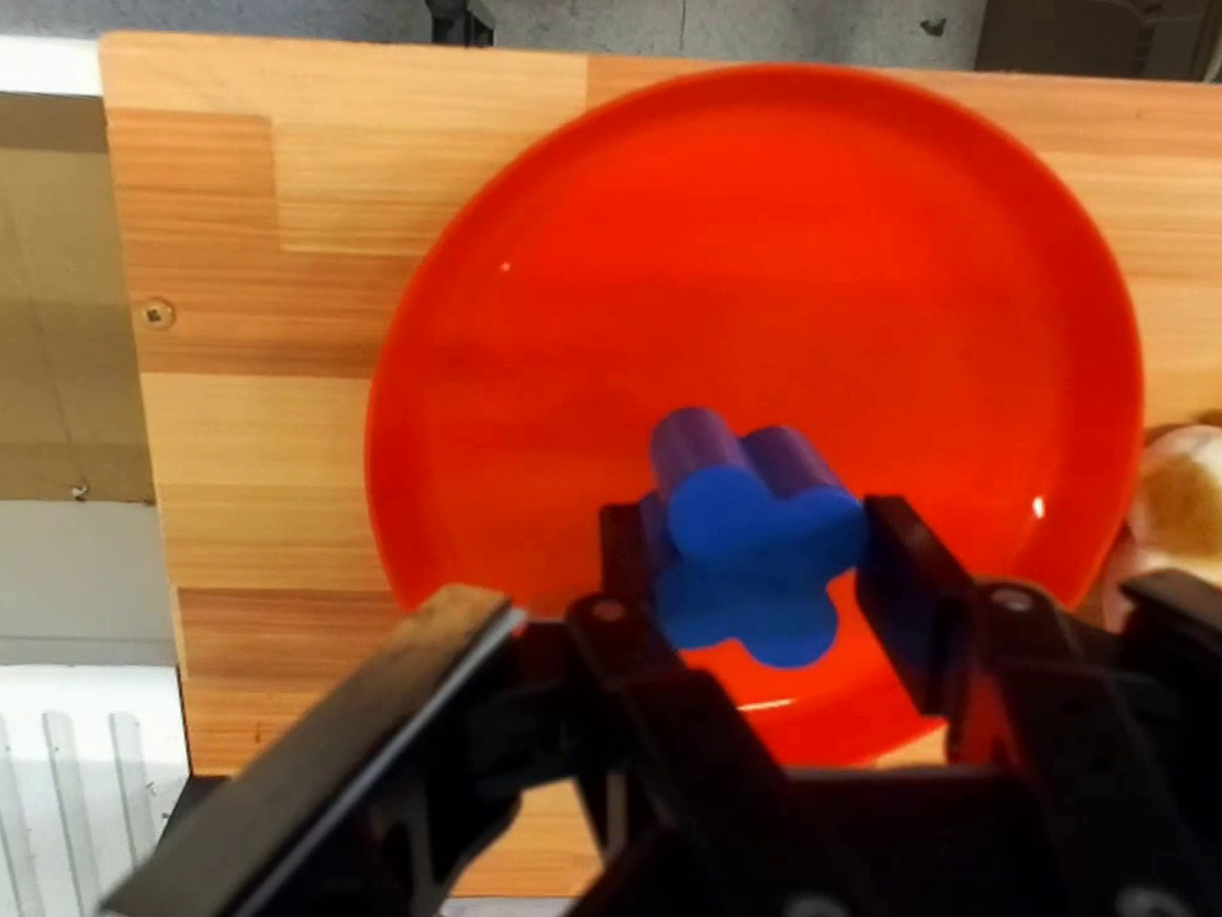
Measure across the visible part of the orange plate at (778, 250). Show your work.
Physical span ~ 18.2 cm
Edge pixels: (385, 345), (1134, 330)
Span in the image = sqrt((1134 - 385)**2 + (345 - 330)**2) = 749 px
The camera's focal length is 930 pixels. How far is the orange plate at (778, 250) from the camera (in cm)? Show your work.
Depth = focal length * physical span / span in the image = 930 * 18.2 / 749 = 22.6 cm
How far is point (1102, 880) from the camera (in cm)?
7.3
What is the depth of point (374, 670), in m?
0.110
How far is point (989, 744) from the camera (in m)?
0.107
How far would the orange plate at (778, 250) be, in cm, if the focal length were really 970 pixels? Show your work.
Depth = focal length * physical span / span in the image = 970 * 18.2 / 749 = 23.6 cm
